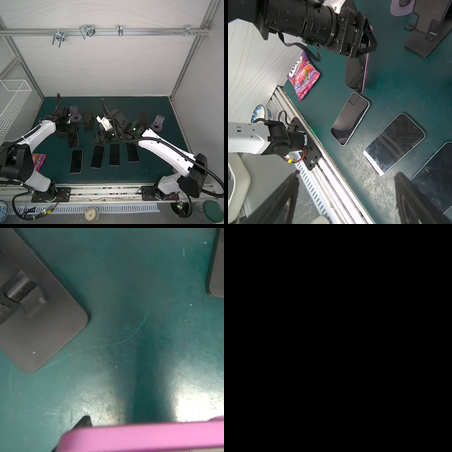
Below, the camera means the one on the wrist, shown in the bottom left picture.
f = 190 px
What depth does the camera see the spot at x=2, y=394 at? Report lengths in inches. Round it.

About 8 inches from the camera.

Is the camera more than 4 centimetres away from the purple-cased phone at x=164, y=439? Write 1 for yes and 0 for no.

1

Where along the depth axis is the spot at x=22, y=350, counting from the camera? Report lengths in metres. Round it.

0.18 metres, roughly.

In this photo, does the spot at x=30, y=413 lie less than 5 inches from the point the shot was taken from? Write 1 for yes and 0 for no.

0

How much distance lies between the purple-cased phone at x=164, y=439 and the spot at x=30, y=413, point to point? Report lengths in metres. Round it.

0.17 metres or so.

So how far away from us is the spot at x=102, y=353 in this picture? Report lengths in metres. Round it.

Close to 0.18 metres.

